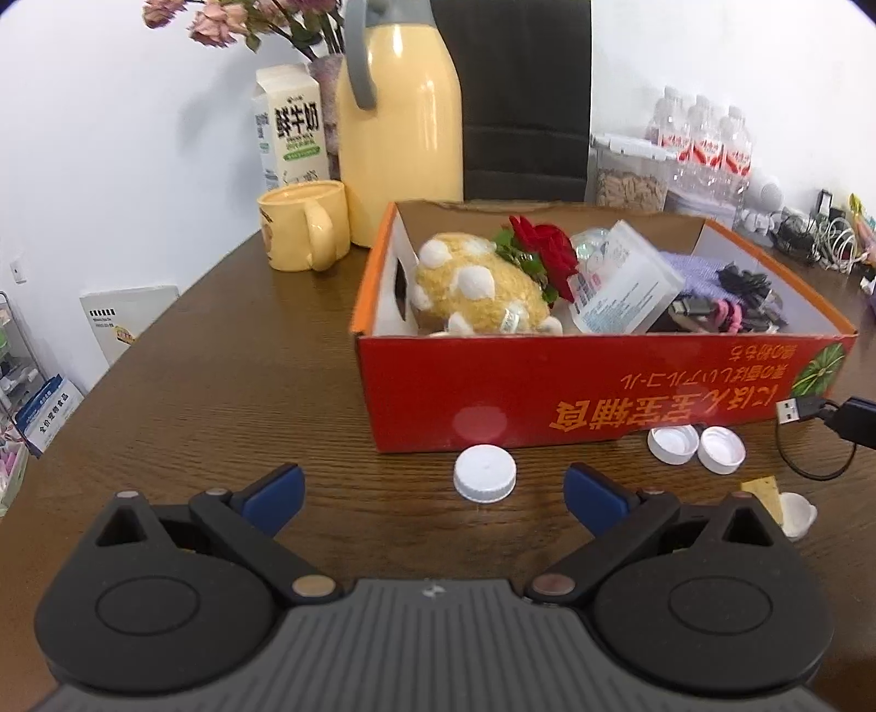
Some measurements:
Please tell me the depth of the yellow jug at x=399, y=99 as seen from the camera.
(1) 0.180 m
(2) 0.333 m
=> (2)
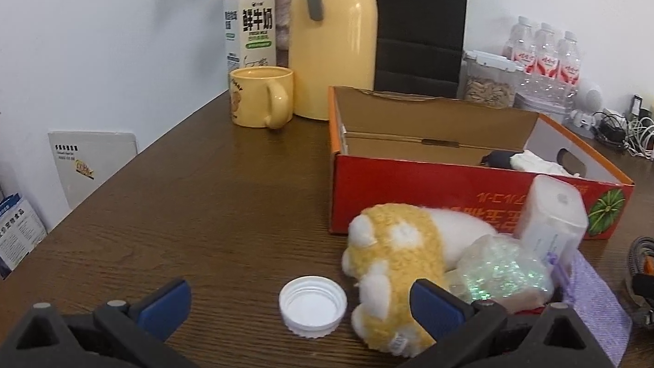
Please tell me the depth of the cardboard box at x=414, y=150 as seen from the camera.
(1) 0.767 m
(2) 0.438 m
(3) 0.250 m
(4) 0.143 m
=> (2)
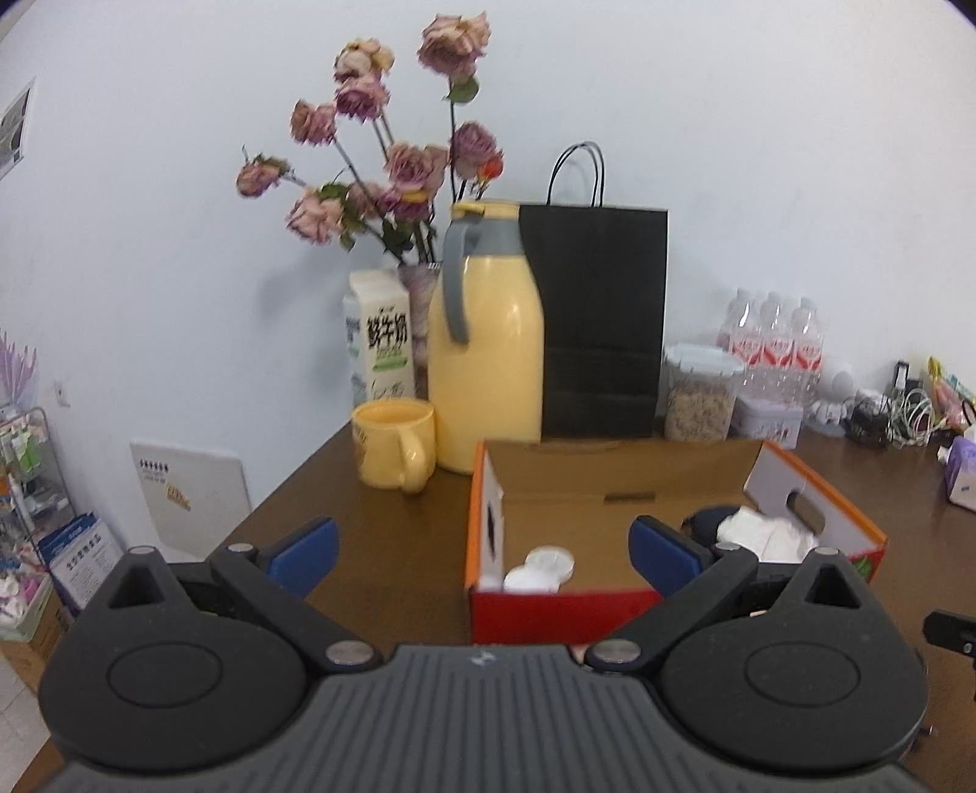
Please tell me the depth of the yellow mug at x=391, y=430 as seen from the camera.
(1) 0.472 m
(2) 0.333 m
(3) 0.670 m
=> (1)
